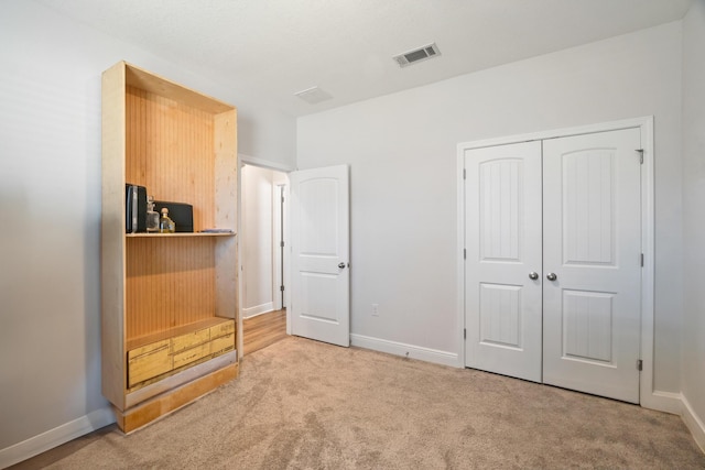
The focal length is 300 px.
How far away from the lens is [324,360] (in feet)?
10.3

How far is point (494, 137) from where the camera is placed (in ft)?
9.16

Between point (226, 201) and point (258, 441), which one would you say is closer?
point (258, 441)

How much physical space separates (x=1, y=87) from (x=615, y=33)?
413 cm

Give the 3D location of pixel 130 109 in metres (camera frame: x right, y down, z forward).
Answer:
(-1.67, -0.94, 2.29)

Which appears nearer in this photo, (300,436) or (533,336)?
(300,436)

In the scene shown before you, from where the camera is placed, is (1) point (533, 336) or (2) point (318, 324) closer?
(1) point (533, 336)

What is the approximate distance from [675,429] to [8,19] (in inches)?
193

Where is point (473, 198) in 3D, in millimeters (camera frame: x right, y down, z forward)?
(1140, -343, 2877)

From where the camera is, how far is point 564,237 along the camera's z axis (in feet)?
8.28

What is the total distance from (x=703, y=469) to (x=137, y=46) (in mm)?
4622

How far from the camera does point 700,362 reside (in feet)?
6.29

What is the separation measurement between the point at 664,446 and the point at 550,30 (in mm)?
2876

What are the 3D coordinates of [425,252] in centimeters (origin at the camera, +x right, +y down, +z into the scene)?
(75, 18, 314)

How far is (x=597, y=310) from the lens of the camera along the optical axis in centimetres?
243

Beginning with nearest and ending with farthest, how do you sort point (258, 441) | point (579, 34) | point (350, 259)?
point (258, 441) < point (579, 34) < point (350, 259)

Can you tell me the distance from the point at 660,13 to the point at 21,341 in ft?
15.2

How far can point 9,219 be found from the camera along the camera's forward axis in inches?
71.0

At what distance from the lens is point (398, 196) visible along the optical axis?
3.29 meters

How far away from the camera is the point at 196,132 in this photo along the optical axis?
274 cm

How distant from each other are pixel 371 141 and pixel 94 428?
133 inches

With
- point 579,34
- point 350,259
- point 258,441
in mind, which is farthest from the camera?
point 350,259

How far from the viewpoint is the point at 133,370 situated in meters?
2.02
